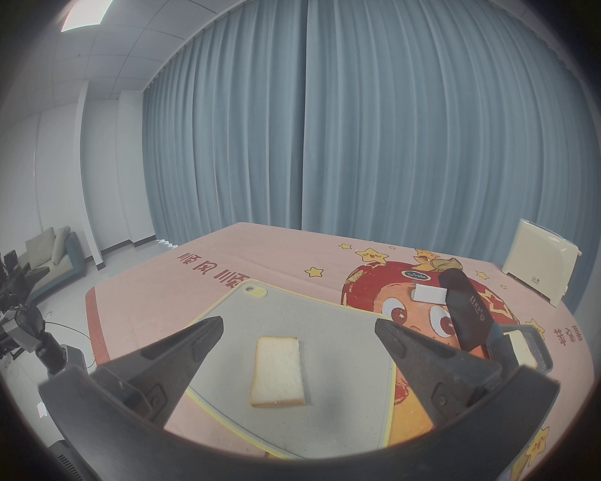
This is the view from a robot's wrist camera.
Input: What distance is the bread at pixel (278, 371) from the camera at? Round it. Answer in a sentence.
Output: In camera coordinates, the bread at pixel (278, 371) has a depth of 5 inches.
Input: what is distance of the board at pixel (345, 388) to the camera
Round it. Answer in a sentence.
Output: From the viewpoint of this photo, the board at pixel (345, 388) is 5 inches away.
Input: Can you tell how much farther the camera is from the spot at pixel (215, 209) than from the spot at pixel (343, 137)? Round it. Answer in a sentence.
Output: Taking the spot at pixel (343, 137) as the reference, the spot at pixel (215, 209) is farther away by 26 inches.
Input: From where this photo was taken, how far away is the spot at pixel (384, 273)? Round it. Answer in a sentence.
Output: The spot at pixel (384, 273) has a depth from the camera of 12 inches.
Input: Does the camera see the spot at pixel (408, 303) from a shorter distance than the spot at pixel (363, 221)?
Output: yes
Input: Find the distance between the spot at pixel (412, 289) and the camera. Round it. Answer in a sentence.
Output: Measured from the camera, the spot at pixel (412, 289) is 10 inches away.
